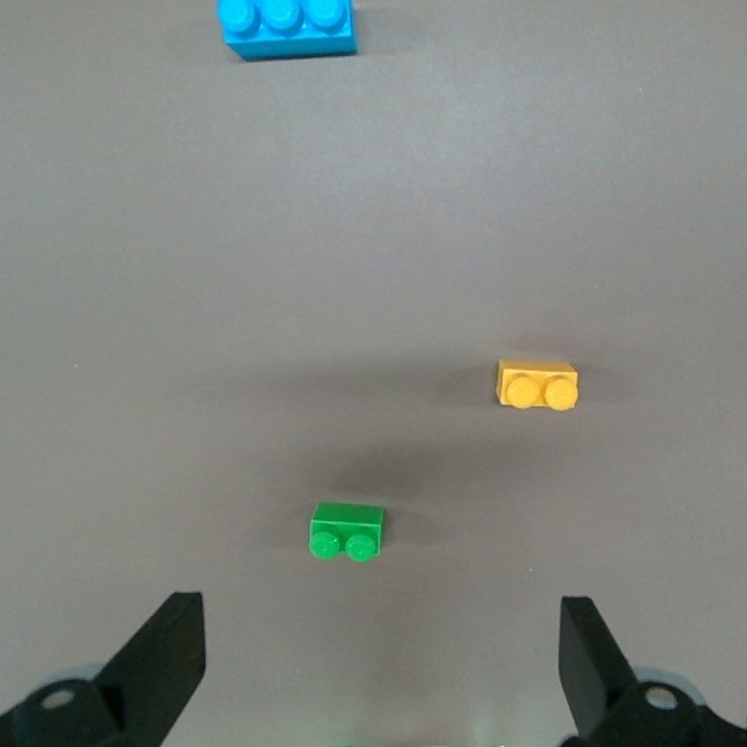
Query: To get to the green two-stud brick at (344,534) in this view, which way must the yellow block at (539,385) slide, left or right?
A. right B. left
Result: B.
Query: In the displayed image, does the yellow block at (539,385) lie down or up relative to the green two-stud brick at (344,534)?
A. up B. down
Result: A.
Query: which way does the blue three-stud brick at (287,24) move in the image to get to the yellow block at (539,385), up or down?
A. up B. down
Result: B.
Query: Measured against the yellow block at (539,385), does the blue three-stud brick at (287,24) sit left or right in the frame?
A. left B. right
Result: A.
Query: Is the green two-stud brick at (344,534) narrower than 7 centimeters or not?
A. Yes B. No
Result: A.
